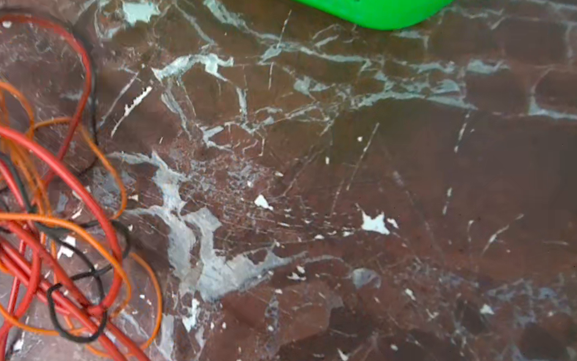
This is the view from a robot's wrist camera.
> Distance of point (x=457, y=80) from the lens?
Maybe 9.1 in.
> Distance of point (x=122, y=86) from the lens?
Maybe 7.9 in.
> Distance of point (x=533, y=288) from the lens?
Maybe 8.4 in.
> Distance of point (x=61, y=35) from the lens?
Maybe 7.9 in.
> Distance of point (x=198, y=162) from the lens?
Maybe 7.8 in.
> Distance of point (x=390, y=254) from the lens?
Maybe 8.1 in.
